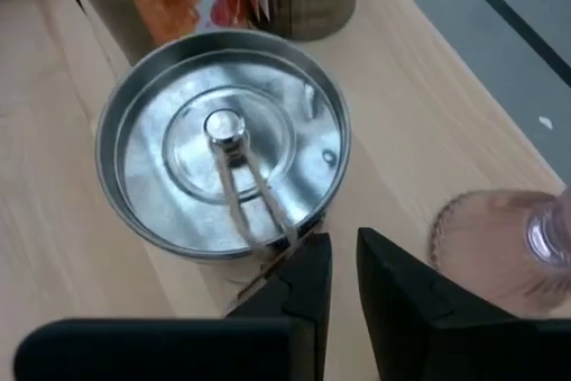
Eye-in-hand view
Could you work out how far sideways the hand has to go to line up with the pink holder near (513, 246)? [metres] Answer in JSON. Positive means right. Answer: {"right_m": 0.076}
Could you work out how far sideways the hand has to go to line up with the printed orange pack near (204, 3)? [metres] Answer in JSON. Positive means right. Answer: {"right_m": -0.057}
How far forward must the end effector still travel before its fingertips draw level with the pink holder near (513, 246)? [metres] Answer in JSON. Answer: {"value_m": 0.035}
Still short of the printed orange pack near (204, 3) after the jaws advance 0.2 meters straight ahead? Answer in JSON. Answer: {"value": false}
